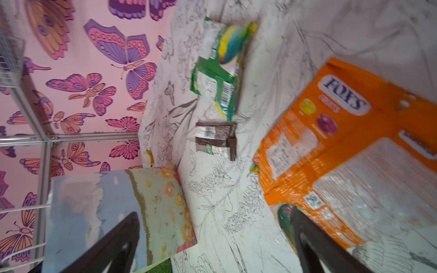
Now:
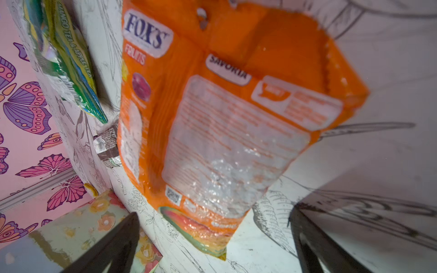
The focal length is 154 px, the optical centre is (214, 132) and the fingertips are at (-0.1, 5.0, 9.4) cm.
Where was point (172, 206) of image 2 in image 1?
[304, 207]
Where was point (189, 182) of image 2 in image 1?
[340, 198]
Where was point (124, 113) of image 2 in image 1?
[293, 131]
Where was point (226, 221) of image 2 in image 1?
[353, 238]
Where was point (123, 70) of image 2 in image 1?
[309, 106]
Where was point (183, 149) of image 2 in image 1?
[353, 176]
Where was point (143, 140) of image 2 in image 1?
[309, 155]
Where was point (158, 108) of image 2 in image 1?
[339, 143]
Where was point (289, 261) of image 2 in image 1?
out of view
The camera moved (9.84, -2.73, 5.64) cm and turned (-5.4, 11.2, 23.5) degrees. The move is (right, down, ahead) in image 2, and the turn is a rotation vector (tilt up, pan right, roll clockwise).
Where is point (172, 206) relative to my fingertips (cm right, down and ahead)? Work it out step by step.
Match in image 1: (304, 207)
Lens distortion: small
Corrected for the turn = (304, 207) rotated by (5.4, -11.2, -23.5) degrees = (282, 153)
Disparity in x = 282 - 172 = 110 px
Pixels from centre = 282 - 214 = 68 px
Depth = (focal length * move right - pixels from centre * move ahead) / disparity = (154 * 9.84 - 68 * 5.64) / 110 = (1515.36 - 383.52) / 110 = 1131.84 / 110 = 10.3 cm
Right of the camera ~ -2.8 cm
Down from the camera ~ 4.6 cm
Offset = (right, down, depth) - fingertips = (-2.8, 4.6, 10.3) - (-0.1, 5.0, 9.4) = (-2.7, -0.4, 0.9) cm
Between the fingers? maybe
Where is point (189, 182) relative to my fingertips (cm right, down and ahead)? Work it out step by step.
Match in image 1: (340, 198)
Lens distortion: small
Corrected for the turn = (340, 198) rotated by (5.4, -11.2, -23.5) degrees = (305, 133)
Disparity in x = 305 - 189 = 116 px
Pixels from centre = 305 - 214 = 91 px
Depth = (focal length * move right - pixels from centre * move ahead) / disparity = (154 * 9.84 - 91 * 5.64) / 116 = (1515.36 - 513.24) / 116 = 1002.12 / 116 = 8.6 cm
Right of the camera ~ -1.4 cm
Down from the camera ~ 2.6 cm
Offset = (right, down, depth) - fingertips = (-1.4, 2.6, 8.6) - (-0.1, 5.0, 9.4) = (-1.3, -2.4, -0.8) cm
Between the fingers? no
